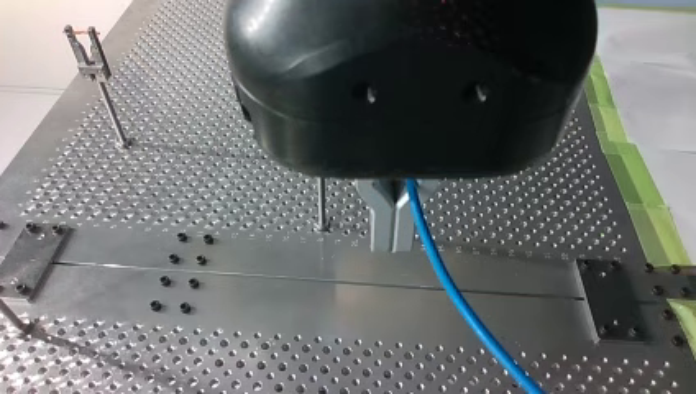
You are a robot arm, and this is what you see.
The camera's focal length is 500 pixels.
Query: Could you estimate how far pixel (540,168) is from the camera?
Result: ~0.670 meters
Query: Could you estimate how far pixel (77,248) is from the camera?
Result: ~0.561 meters
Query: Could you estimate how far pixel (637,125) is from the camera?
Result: ~0.743 meters
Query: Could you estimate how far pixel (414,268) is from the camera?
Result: ~0.555 meters
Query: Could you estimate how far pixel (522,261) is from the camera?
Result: ~0.565 meters
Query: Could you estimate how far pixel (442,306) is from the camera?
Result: ~0.524 meters
